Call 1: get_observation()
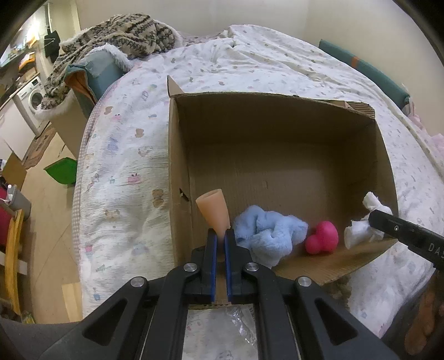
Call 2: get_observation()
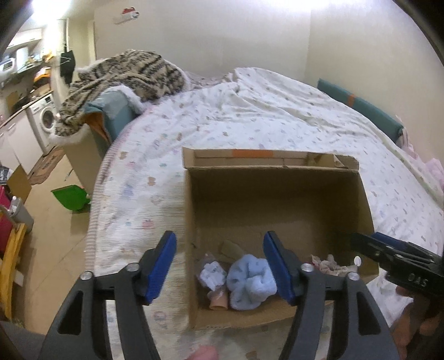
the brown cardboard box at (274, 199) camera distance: 29.9 cm
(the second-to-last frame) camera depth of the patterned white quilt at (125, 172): 25.0 cm
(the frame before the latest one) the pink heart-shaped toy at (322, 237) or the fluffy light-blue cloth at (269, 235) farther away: The pink heart-shaped toy
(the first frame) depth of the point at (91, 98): 29.4 cm
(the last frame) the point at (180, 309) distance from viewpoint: 19.6 cm
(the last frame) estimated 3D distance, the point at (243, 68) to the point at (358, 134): 97.4 cm
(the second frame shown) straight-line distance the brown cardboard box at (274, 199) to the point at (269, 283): 16.6 cm
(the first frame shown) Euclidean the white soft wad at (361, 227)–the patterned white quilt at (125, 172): 33.8 cm
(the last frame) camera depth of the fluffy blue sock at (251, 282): 17.4 cm
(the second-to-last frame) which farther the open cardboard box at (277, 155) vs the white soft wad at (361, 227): The open cardboard box
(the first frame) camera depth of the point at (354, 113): 15.6 cm
